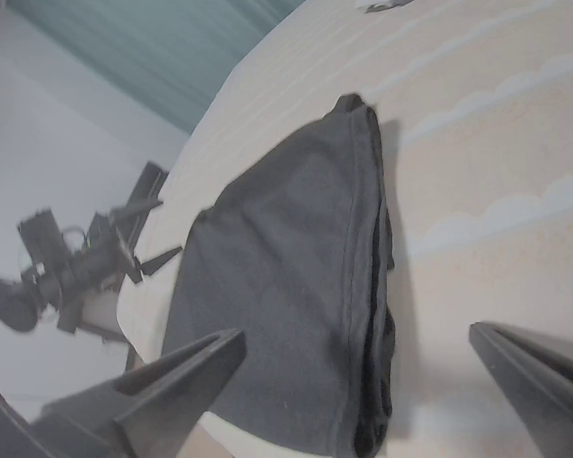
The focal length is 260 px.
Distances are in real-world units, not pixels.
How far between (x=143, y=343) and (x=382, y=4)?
0.67m

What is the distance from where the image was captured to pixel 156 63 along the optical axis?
1831 mm

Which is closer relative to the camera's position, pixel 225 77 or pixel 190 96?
pixel 225 77

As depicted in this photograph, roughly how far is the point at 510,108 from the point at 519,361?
0.12m

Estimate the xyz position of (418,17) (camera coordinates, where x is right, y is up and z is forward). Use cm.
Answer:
(12.6, 22.2, 19.1)

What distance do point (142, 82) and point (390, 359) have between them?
275.4 centimetres

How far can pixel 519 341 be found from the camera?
2.29 inches

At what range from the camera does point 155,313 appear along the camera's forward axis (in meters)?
0.44

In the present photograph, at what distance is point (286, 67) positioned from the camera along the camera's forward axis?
460 mm

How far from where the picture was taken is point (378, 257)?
4.82 inches

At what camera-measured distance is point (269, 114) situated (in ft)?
1.26

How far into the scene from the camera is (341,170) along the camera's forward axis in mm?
165

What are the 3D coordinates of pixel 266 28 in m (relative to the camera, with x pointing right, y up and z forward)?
(-0.195, 1.257, 1.387)

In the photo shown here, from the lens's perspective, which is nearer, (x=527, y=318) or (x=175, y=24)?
(x=527, y=318)

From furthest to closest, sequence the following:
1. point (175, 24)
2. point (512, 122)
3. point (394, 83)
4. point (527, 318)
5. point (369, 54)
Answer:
1. point (175, 24)
2. point (369, 54)
3. point (394, 83)
4. point (512, 122)
5. point (527, 318)

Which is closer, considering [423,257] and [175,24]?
[423,257]

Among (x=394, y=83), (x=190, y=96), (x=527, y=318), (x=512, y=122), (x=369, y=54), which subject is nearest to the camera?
(x=527, y=318)

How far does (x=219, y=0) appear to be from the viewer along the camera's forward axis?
1267mm

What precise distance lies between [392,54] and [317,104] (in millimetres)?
100

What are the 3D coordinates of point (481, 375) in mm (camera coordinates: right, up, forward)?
(68, -57, 71)

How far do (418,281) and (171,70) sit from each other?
7.985ft

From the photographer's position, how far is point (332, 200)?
16.2 cm

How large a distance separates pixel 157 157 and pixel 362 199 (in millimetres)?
2723
